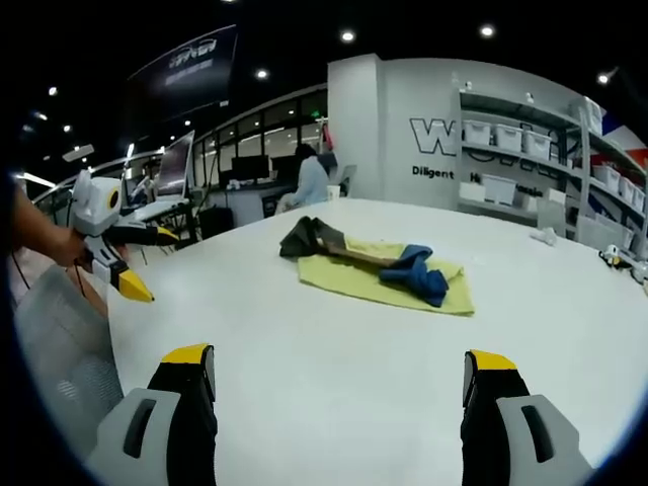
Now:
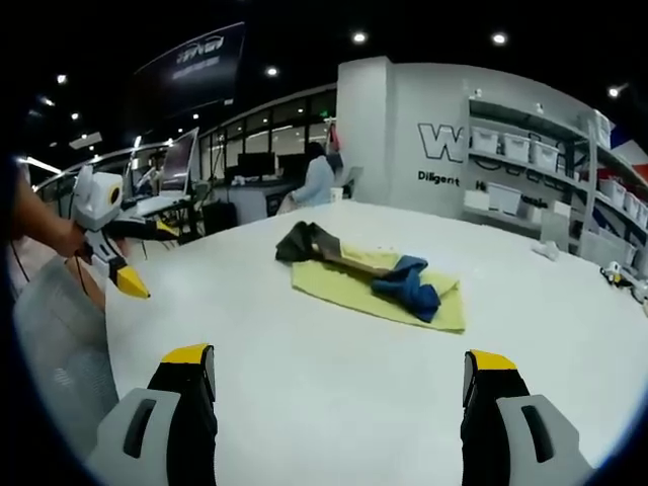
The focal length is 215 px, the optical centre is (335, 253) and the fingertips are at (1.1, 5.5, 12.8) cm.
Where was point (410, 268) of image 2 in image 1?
[416, 256]
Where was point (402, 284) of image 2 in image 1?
[409, 271]
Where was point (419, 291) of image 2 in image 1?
[427, 277]
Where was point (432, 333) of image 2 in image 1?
[441, 318]
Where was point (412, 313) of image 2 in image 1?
[422, 298]
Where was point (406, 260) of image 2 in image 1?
[411, 249]
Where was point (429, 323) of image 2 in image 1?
[439, 307]
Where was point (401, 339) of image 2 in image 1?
[408, 327]
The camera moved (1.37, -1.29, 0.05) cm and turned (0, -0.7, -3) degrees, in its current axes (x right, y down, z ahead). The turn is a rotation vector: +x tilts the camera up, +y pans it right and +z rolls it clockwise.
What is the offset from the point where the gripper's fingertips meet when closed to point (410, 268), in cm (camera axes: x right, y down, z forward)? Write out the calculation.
Match in image 1: (416, 256)
Lens distortion: small
Without the rotation = (416, 256) rotated by (0, 0.7, 3) degrees = (419, 260)
Parallax in x = 419 - 410 = 9 px, too small to triangulate
Depth ≈ 32.4 cm
Right of the camera ≈ 11.7 cm
Down from the camera ≈ 2.5 cm
From the fingertips = (right, down, depth) - fingertips = (11.7, 2.5, 32.4) - (1.1, 5.5, 12.8) = (10.6, -3.0, 19.6) cm
Would closing now pinch that exact spot? no
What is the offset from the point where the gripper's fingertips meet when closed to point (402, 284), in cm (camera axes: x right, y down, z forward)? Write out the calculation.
Match in image 1: (409, 271)
Lens distortion: small
Without the rotation = (409, 271) rotated by (0, 0.7, 3) degrees = (411, 275)
Parallax in x = 411 - 402 = 9 px, too small to triangulate
Depth ≈ 31.0 cm
Right of the camera ≈ 10.0 cm
Down from the camera ≈ 4.7 cm
From the fingertips = (right, down, depth) - fingertips = (10.0, 4.7, 31.0) - (1.1, 5.5, 12.8) = (8.9, -0.8, 18.2) cm
Would closing now pinch that exact spot? no
